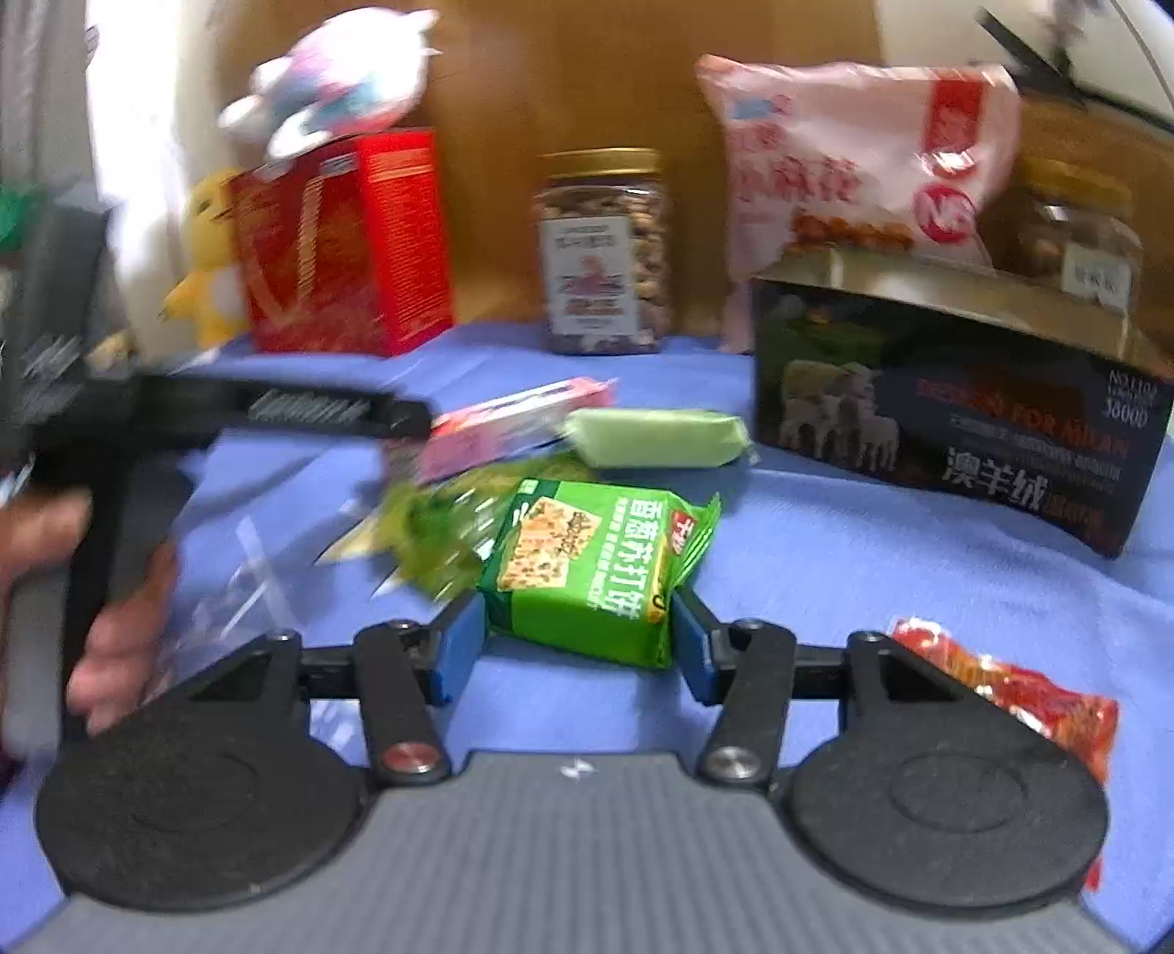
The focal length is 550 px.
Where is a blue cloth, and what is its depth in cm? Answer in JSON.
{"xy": [821, 551], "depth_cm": 17.9}
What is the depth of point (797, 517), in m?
0.195
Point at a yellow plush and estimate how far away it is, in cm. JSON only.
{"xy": [210, 296], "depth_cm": 48.2}
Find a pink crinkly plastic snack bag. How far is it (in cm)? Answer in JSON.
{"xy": [837, 153], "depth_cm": 27.5}
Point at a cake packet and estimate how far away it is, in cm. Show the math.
Pixel: (585, 568)
Opposite edges: (497, 537), (680, 582)
Span in the image = sqrt((680 - 497)^2 + (582 - 537)^2) = 188 px
Physical span ≈ 5.0 cm
Depth = focal length * physical span / span in the image = 550 * 5.0 / 188 = 14.6 cm
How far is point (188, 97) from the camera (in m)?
0.497
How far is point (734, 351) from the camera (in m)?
0.392
